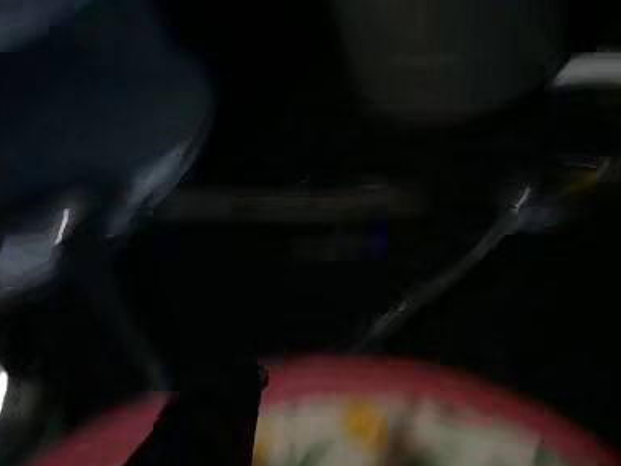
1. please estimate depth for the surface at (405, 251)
about 10.0 in
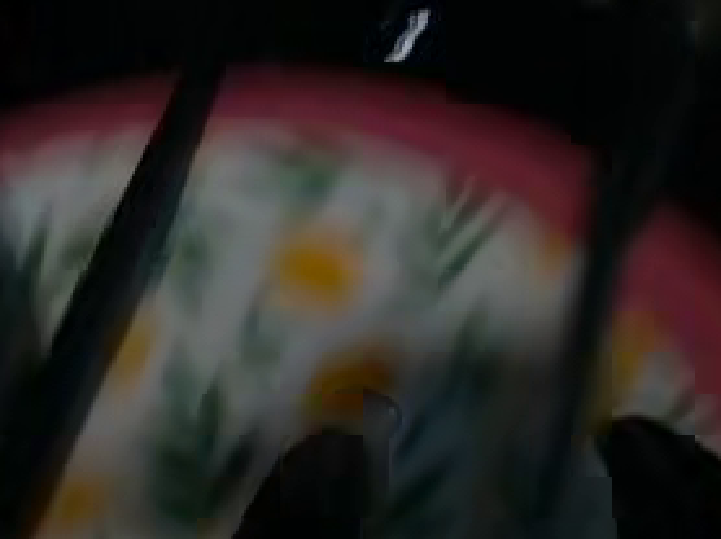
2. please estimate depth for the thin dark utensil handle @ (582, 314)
about 5.7 in
